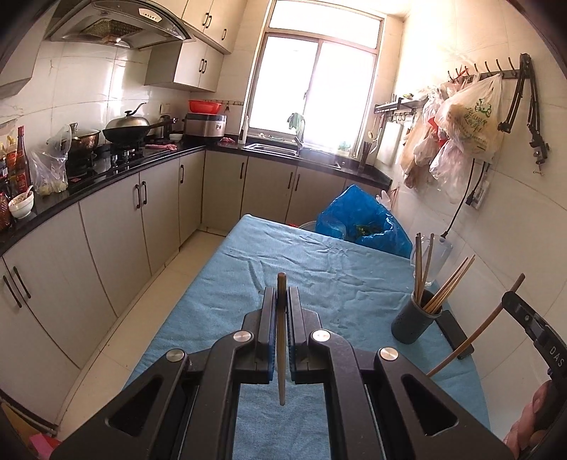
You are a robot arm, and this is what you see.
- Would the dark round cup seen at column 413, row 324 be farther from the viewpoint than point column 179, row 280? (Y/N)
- N
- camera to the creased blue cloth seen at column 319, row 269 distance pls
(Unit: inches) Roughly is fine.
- The creased blue cloth seen at column 319, row 269 sits about 22in away.
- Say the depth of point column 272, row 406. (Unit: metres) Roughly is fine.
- About 0.24m.
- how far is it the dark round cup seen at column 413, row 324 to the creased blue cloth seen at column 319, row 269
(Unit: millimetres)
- Close to 277mm.
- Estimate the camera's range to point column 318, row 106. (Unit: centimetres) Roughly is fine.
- About 183cm.
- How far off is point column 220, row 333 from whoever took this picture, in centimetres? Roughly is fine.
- The camera is 33cm from point column 220, row 333.
